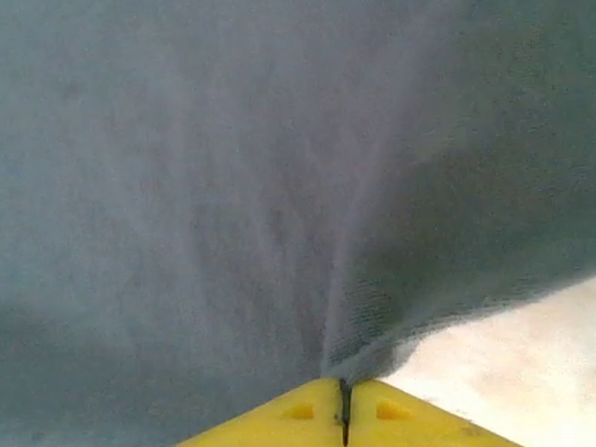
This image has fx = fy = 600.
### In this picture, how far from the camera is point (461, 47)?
17.1 centimetres

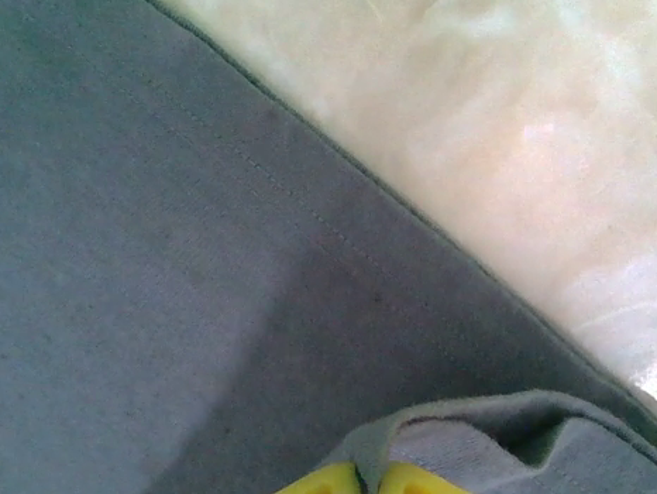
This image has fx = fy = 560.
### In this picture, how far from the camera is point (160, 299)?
15.8 centimetres

